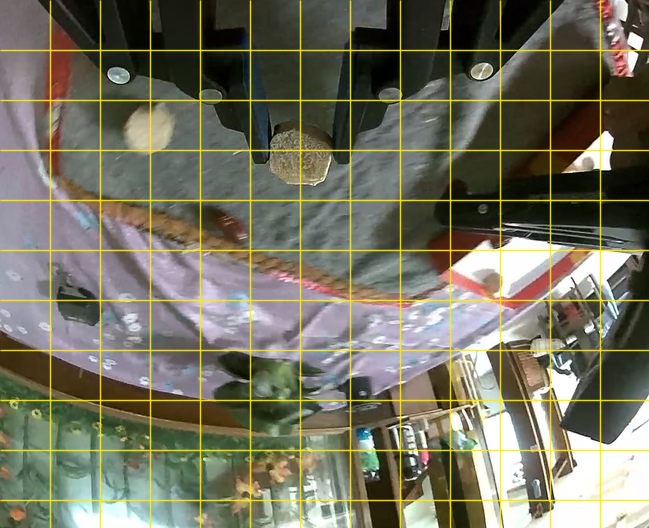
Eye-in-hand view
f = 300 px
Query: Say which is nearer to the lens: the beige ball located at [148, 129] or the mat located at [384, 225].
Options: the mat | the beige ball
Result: the beige ball
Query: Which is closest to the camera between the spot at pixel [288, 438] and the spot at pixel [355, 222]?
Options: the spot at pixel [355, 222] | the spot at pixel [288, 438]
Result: the spot at pixel [355, 222]
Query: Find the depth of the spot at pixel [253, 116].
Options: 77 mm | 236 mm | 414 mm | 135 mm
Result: 77 mm
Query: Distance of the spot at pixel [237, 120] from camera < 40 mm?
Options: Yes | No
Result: No
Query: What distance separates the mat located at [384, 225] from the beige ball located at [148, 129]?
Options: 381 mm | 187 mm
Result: 187 mm
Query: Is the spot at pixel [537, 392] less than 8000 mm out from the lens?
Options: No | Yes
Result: Yes
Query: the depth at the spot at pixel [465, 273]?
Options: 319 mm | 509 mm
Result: 319 mm
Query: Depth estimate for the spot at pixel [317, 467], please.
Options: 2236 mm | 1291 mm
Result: 1291 mm
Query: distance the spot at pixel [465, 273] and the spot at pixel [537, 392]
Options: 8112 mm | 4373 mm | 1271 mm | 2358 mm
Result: 4373 mm
